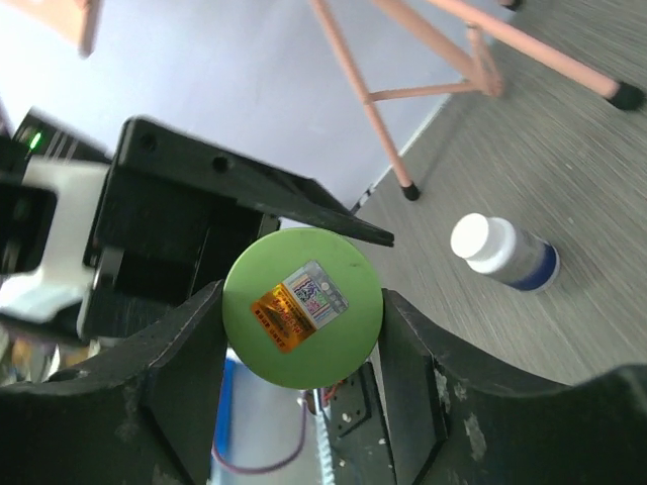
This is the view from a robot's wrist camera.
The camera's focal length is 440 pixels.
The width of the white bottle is 5 cm.
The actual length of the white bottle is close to 10 cm.
